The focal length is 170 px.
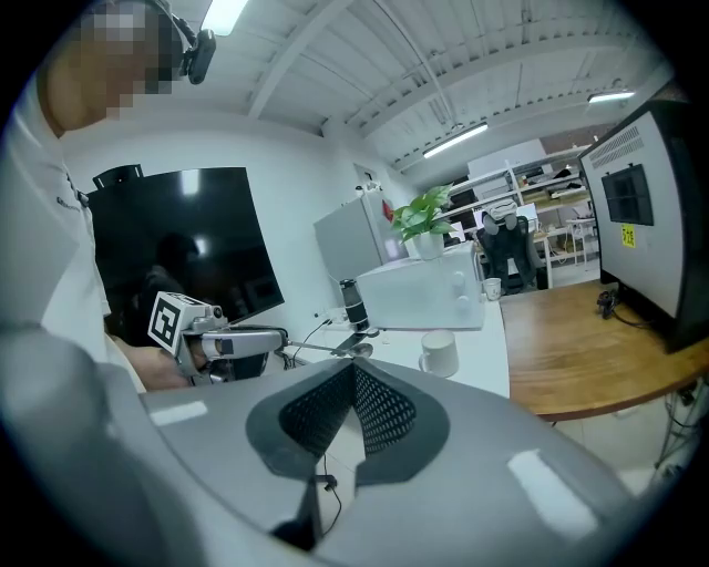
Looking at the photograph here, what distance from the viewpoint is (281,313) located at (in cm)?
109.2

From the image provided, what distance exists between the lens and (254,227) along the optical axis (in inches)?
26.42

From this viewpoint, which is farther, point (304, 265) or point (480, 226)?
point (480, 226)

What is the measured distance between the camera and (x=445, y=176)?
3.43 meters

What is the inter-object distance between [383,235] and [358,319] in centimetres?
61.5

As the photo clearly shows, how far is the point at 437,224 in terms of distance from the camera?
46.5cm

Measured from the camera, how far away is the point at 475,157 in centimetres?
273.1

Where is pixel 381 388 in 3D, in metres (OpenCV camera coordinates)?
(0.014, 0.057, 0.079)

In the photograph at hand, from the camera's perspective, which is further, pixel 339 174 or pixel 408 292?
pixel 339 174

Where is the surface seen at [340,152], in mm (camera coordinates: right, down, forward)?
(-175, -1463, 1654)

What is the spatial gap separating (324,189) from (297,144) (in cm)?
59.4

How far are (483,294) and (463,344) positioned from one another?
1.112ft

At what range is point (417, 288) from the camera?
55.4 centimetres

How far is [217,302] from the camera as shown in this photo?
521 millimetres

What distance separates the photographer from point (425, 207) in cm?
41.5

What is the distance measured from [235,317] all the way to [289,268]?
0.67 metres

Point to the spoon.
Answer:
[357,351]

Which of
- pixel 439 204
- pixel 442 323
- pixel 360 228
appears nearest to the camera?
pixel 439 204
